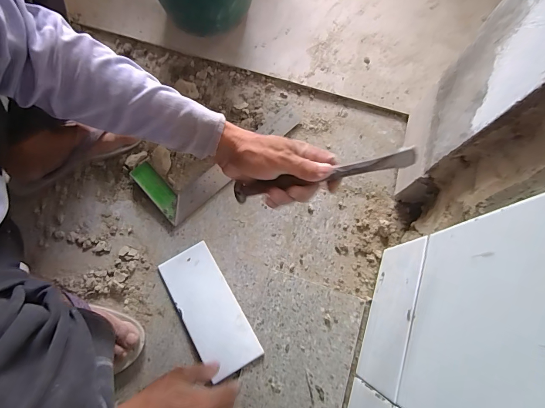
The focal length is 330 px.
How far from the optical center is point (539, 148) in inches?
12.06

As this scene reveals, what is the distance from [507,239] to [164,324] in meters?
0.473

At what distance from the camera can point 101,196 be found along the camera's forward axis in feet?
1.808

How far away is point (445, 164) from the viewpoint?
42.4cm

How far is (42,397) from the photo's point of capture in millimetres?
150

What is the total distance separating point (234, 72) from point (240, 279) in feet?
1.269

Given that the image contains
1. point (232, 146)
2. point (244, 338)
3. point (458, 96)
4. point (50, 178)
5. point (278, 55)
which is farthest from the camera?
point (278, 55)

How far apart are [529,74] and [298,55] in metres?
0.417

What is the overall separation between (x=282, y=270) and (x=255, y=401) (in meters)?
0.192

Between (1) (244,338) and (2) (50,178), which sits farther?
(2) (50,178)

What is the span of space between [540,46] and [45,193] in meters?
0.684

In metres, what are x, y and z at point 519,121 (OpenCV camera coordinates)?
(0.232, -0.078, 0.326)

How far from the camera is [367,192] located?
57.7 centimetres

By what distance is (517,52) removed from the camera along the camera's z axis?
33.3cm

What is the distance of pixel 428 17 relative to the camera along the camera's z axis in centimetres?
67.8

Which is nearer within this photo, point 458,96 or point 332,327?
point 458,96

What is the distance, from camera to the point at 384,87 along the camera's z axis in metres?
0.623

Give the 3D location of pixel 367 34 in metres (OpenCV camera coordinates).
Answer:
(0.184, -0.331, 0.651)

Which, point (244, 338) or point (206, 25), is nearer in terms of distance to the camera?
point (244, 338)

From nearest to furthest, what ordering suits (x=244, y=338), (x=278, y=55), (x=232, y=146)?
(x=232, y=146) → (x=244, y=338) → (x=278, y=55)

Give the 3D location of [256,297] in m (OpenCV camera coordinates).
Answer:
(-0.026, 0.150, 0.520)

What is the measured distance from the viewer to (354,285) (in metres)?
0.531

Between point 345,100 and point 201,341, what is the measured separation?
48.5cm
